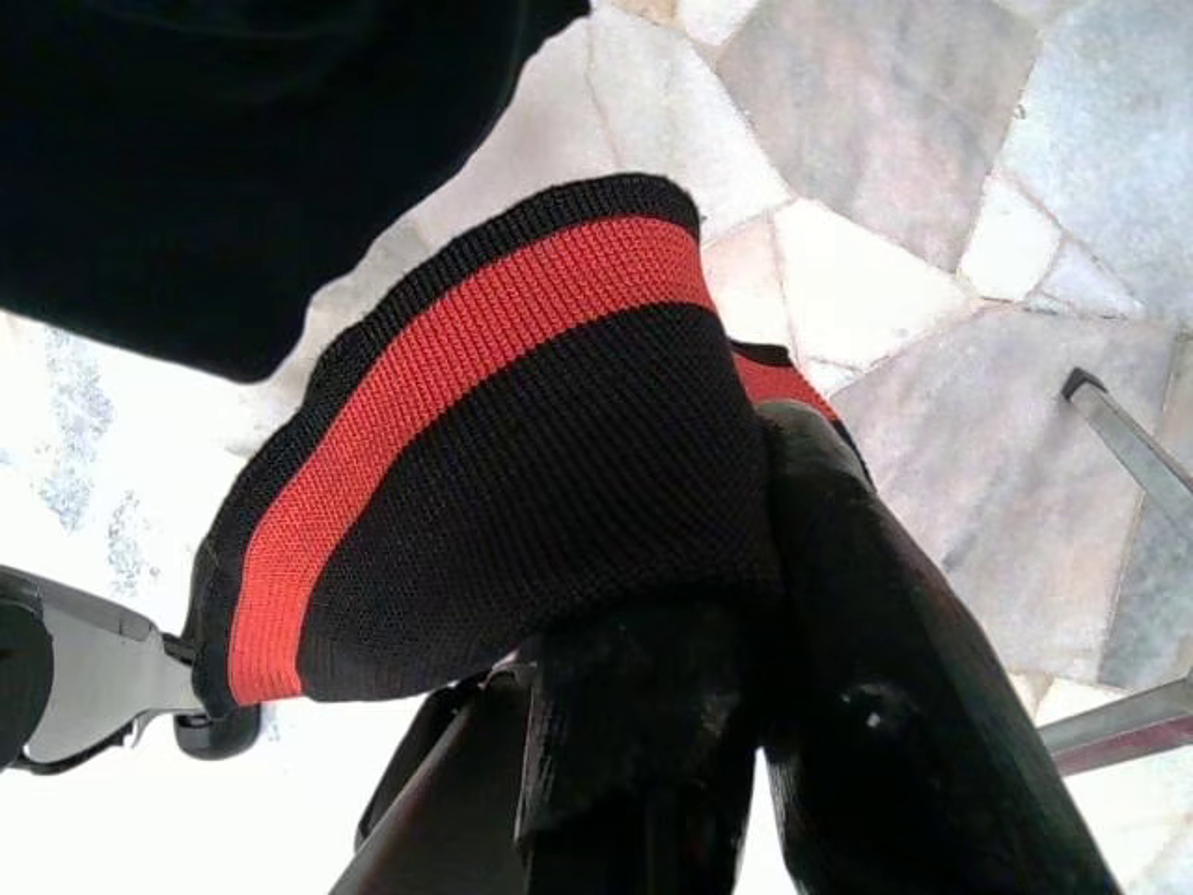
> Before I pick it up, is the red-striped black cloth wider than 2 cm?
yes
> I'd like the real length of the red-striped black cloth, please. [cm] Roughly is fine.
8 cm
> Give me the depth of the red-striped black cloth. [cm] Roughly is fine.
6 cm
